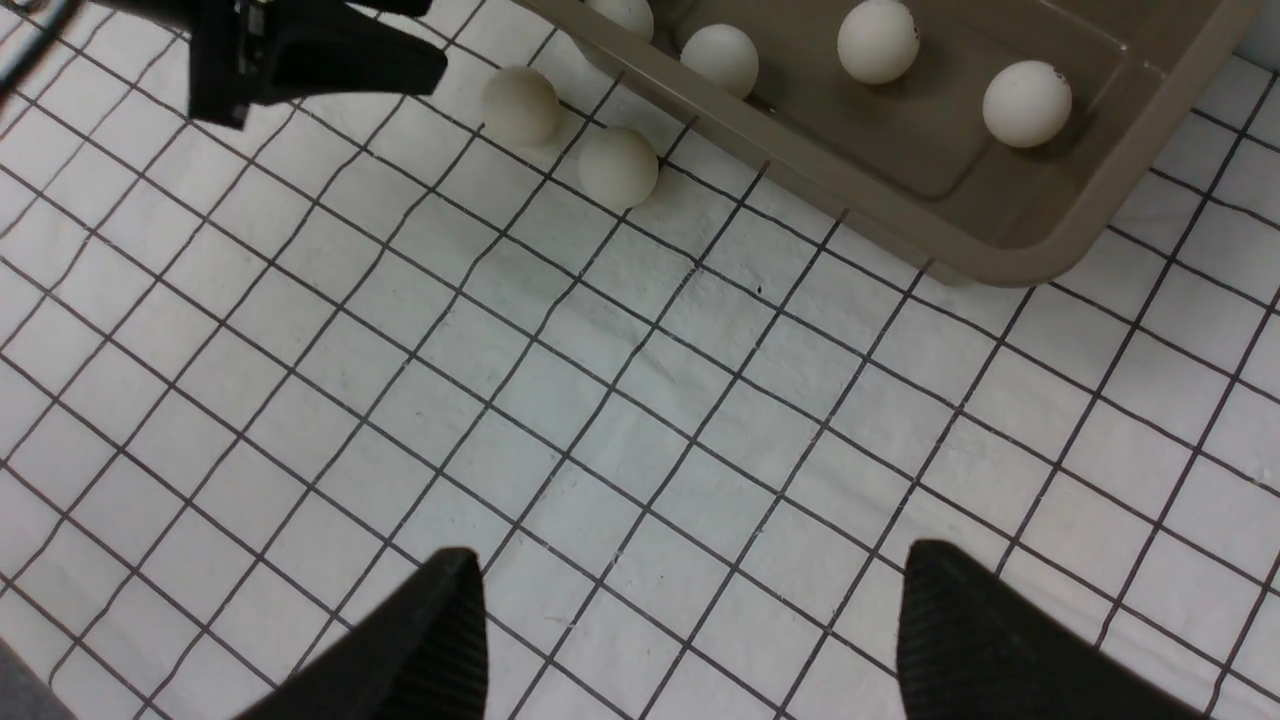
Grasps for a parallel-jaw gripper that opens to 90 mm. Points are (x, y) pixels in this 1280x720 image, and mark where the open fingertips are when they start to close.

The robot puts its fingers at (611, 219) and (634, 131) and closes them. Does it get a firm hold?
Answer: Yes

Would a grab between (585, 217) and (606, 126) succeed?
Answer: Yes

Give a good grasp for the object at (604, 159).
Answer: [[562, 190], [678, 160]]

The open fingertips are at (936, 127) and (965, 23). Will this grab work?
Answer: No

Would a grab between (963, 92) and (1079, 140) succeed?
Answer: Yes

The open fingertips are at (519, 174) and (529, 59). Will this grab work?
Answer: Yes

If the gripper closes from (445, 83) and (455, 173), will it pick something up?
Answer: No

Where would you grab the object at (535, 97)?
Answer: [[463, 112], [583, 117]]

